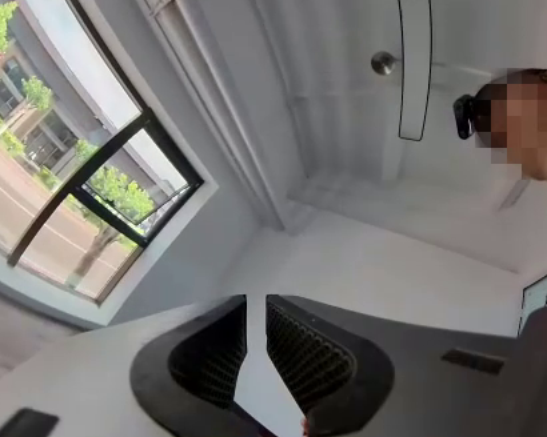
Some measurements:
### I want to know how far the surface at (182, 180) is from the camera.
190.7 centimetres

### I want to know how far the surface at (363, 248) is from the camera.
220.3 centimetres

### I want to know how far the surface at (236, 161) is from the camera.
181.1 centimetres

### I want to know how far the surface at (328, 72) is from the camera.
178.8 centimetres

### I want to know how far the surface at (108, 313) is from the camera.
139.5 centimetres

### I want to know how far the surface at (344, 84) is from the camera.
182.3 centimetres

